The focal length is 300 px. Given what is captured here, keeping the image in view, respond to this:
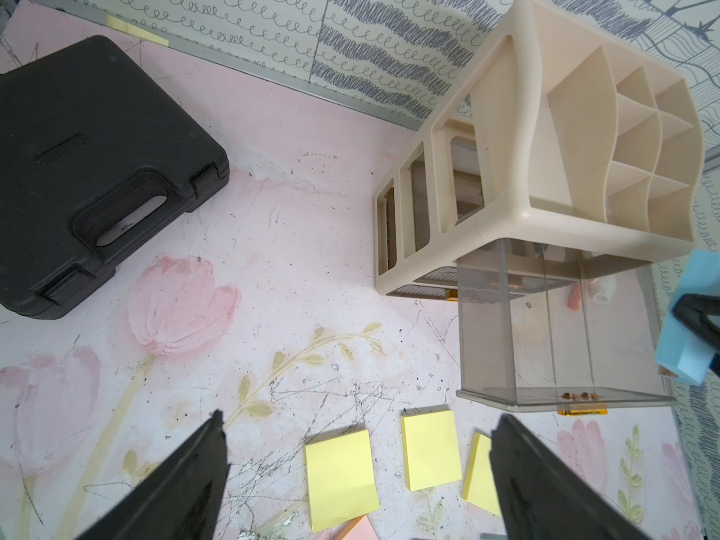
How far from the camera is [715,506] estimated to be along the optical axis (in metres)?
0.574

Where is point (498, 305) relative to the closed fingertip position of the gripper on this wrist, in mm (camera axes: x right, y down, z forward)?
(105, -23, 133)

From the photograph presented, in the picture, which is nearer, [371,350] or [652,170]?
[652,170]

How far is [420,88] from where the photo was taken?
50.5 cm

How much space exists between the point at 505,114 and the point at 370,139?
0.990 feet

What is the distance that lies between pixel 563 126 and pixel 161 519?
349 millimetres

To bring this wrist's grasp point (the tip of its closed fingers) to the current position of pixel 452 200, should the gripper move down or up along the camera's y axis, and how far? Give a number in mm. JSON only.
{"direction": "up", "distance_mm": 113}

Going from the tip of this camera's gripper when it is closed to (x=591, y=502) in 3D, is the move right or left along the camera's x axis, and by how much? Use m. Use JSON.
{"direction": "right", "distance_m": 0.047}

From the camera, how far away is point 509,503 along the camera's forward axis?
89 mm

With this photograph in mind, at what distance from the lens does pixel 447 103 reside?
0.956 ft

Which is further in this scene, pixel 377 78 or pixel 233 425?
pixel 377 78

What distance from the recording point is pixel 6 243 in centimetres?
25.3

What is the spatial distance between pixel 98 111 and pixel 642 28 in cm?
67.4

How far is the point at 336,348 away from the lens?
391mm

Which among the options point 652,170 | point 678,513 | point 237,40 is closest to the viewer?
point 652,170

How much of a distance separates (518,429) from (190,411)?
0.339 meters

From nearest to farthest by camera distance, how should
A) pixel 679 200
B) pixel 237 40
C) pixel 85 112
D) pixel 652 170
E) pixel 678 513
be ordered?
pixel 652 170 → pixel 679 200 → pixel 85 112 → pixel 237 40 → pixel 678 513

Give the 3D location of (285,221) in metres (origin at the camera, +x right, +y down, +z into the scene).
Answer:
(-0.101, -0.063, 0.411)

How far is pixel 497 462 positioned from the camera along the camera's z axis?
0.095 metres

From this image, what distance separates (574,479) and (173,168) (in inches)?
14.75

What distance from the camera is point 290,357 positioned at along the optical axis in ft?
1.213

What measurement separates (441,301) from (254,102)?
0.393 meters

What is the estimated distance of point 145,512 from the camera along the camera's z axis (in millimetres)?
63

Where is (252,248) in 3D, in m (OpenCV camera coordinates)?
(-0.137, -0.026, 0.386)

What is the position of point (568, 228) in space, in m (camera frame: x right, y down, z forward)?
(0.149, -0.028, 0.214)

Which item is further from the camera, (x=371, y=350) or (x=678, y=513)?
(x=678, y=513)

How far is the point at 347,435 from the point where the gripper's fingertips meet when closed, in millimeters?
296
